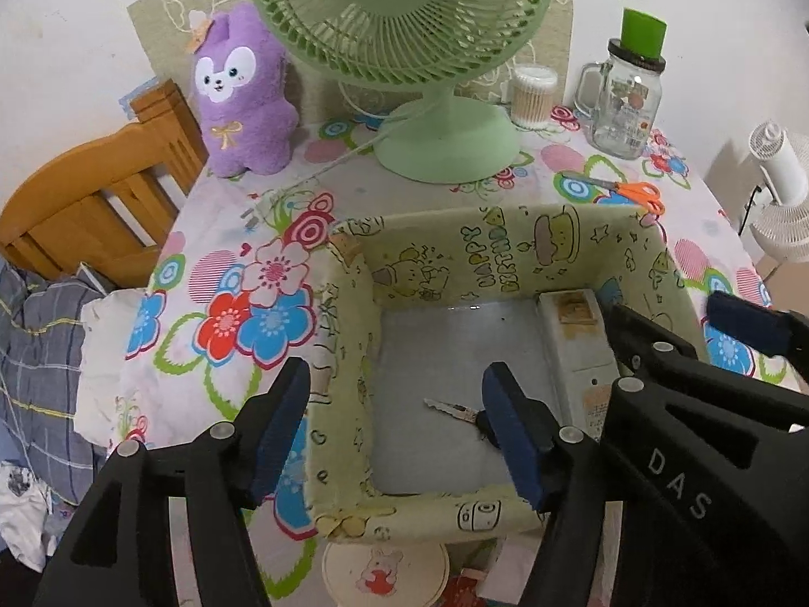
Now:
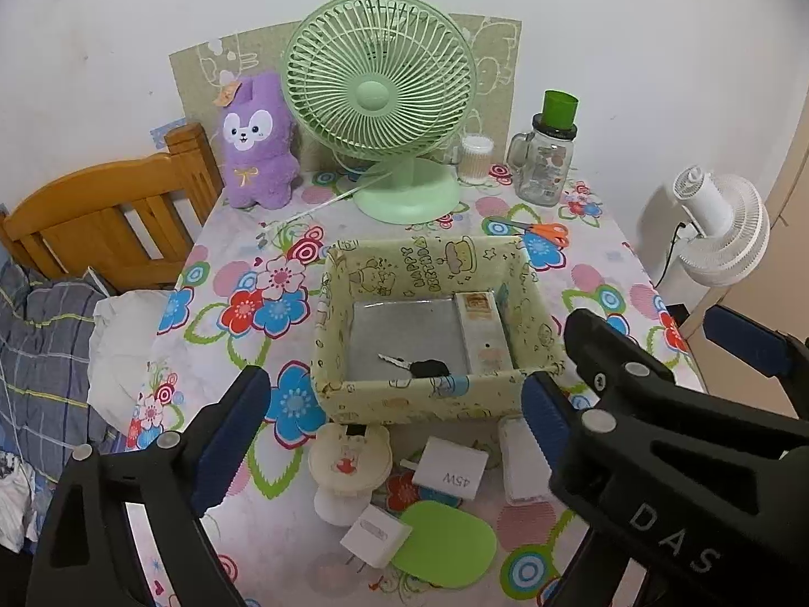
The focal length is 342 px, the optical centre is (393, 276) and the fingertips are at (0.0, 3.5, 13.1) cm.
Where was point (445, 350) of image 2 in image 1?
[528, 385]
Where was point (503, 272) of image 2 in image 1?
[615, 261]
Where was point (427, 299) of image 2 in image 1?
[495, 302]
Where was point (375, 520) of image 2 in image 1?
out of view
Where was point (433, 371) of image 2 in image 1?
[511, 429]
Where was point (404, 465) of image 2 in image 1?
[467, 574]
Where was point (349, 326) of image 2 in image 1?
[376, 355]
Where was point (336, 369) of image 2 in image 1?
[355, 452]
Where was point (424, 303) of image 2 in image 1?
[490, 309]
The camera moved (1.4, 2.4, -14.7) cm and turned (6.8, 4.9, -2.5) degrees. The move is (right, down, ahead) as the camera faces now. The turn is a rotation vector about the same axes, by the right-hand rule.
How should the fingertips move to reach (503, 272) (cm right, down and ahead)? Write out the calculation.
Same point in image 1: (615, 261)
Lens distortion: too large to triangulate
Depth ≈ 36.1 cm
Right of the camera ≈ 12.0 cm
Down from the camera ≈ -0.4 cm
Offset = (right, down, depth) - fingertips = (12.0, -0.4, 36.1) - (0.0, 3.5, 13.1) = (12.0, -3.9, 23.0) cm
Between the fingers? no
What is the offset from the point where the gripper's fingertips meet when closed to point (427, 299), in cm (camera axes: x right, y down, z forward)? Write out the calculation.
Same point in image 1: (495, 302)
Lens distortion: small
Without the rotation = (495, 302) rotated by (-6.8, -4.9, 2.5) degrees = (463, 346)
Parallax in y = 346 - 299 = 47 px
Pixels from centre = 346 - 276 = 70 px
Depth = (focal length · move down - pixels from centre · move ahead) / parallax = (342 · 2.4 - 70 · (-14.7)) / 47 = (820.8 - (-1029)) / 47 = 1849.8 / 47 = 39.4 cm
Right of the camera = (x - centre x) · depth / focal length = (427 - 393) · 39.4 / 342 = 3.9 cm
Down from the camera = (y - centre y) · depth / focal length = (299 - 276) · 39.4 / 342 = 2.6 cm
Offset = (right, down, depth) - fingertips = (3.9, 2.6, 39.4) - (0.0, 3.5, 13.1) = (3.9, -0.9, 26.3) cm
Between the fingers? no
